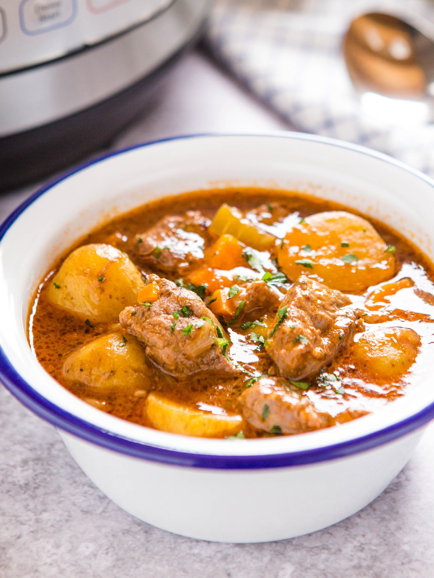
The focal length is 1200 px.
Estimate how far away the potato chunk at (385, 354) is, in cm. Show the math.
Edges: (351, 353), (417, 353)
Physical span ≈ 2.1 cm
Apparent span = 417 - 351 = 66 px
Distance from the camera = focal length × physical span / apparent span = 1200 × 2.1 / 66 = 38.2 cm
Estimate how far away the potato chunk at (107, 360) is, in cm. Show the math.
Edges: (61, 373), (152, 373)
Physical span ≈ 2.8 cm
Apparent span = 152 - 61 = 91 px
Distance from the camera = focal length × physical span / apparent span = 1200 × 2.8 / 91 = 36.9 cm
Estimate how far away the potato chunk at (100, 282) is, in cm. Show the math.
Edges: (61, 265), (136, 302)
Physical span ≈ 2.7 cm
Apparent span = √((136 - 61)² + (302 - 265)²) = 84 px
Distance from the camera = focal length × physical span / apparent span = 1200 × 2.7 / 84 = 38.6 cm
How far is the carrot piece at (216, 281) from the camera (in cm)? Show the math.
Edges: (186, 279), (252, 278)
Physical span ≈ 2.2 cm
Apparent span = √((252 - 186)² + (279 - 278)²) = 66 px
Distance from the camera = focal length × physical span / apparent span = 1200 × 2.2 / 66 = 40.0 cm
